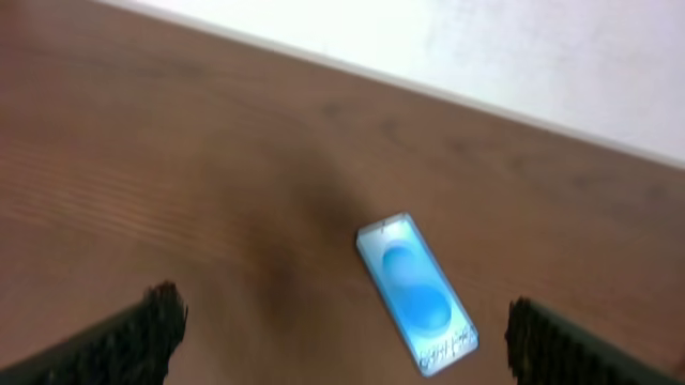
> What's the overall length of the phone at 434,322?
About 16.0 cm.
> Range to the phone at 434,322?
About 34.9 cm.
